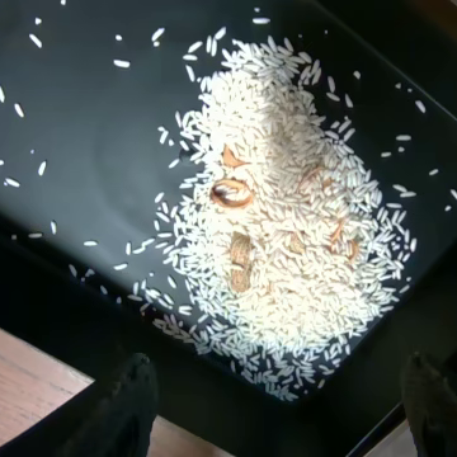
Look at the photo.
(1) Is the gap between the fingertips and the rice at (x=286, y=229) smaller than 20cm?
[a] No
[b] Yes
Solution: [b] Yes
